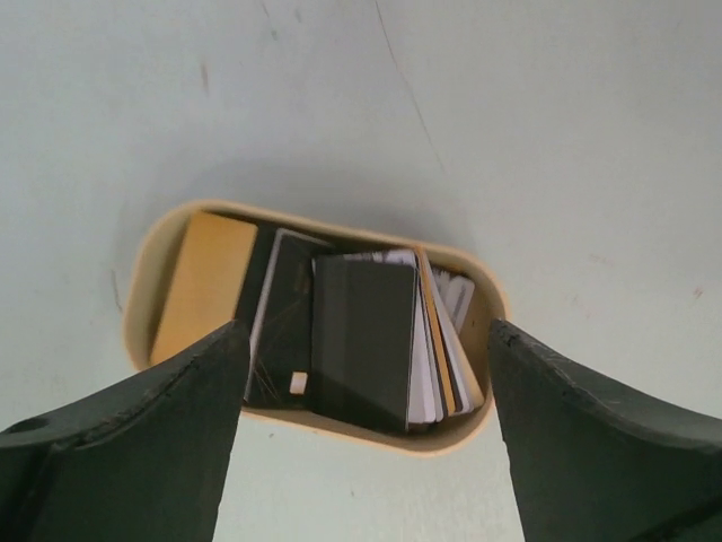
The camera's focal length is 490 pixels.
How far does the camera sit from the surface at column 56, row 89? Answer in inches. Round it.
about 12 in

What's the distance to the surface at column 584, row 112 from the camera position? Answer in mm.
about 285 mm

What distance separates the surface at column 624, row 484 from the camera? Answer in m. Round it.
about 0.07 m

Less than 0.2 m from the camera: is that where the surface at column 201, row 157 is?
no

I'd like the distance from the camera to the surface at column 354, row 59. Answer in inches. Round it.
about 12 in

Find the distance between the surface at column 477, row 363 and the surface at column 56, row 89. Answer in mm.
about 302 mm

